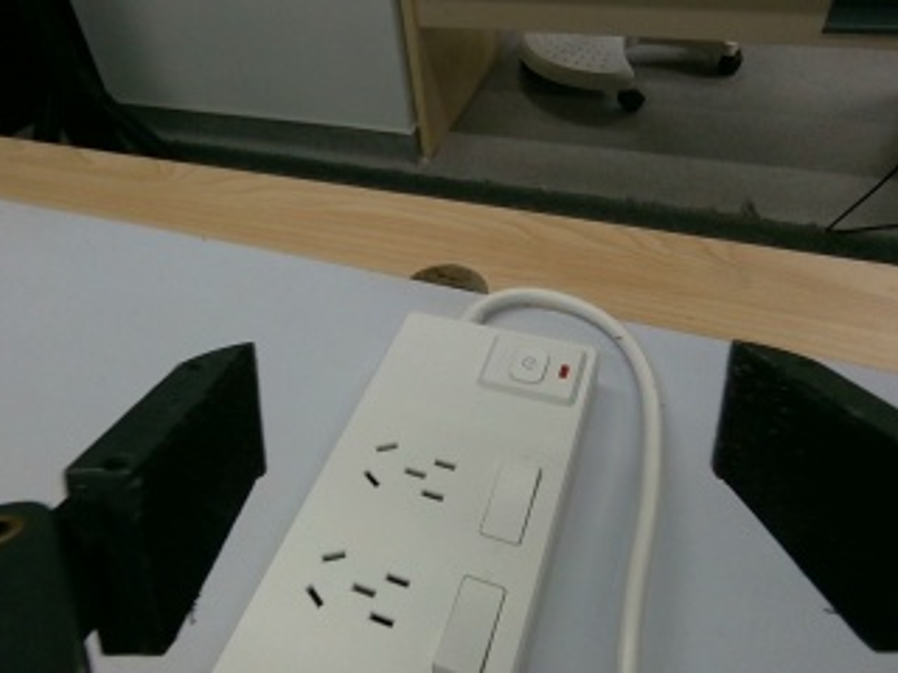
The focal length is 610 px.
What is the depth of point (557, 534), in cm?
21.0
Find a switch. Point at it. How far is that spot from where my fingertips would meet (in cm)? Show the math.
Where the fingertips would meet: pixel (485, 371), depth ≈ 11.2 cm
Switch: pixel (464, 646), depth ≈ 17.8 cm
Forward = object depth − fingertip depth = 17.8 − 11.2 = 6.6 cm
Right of the fingertips ≈ -0.1 cm
Down from the fingertips ≈ 8.4 cm
Straight-line distance = √(forward² + right² + down²) = √(6.6² + (-0.1)² + 8.4²) = 10.7 cm
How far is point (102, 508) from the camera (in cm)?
6.3
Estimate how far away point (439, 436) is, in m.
0.229
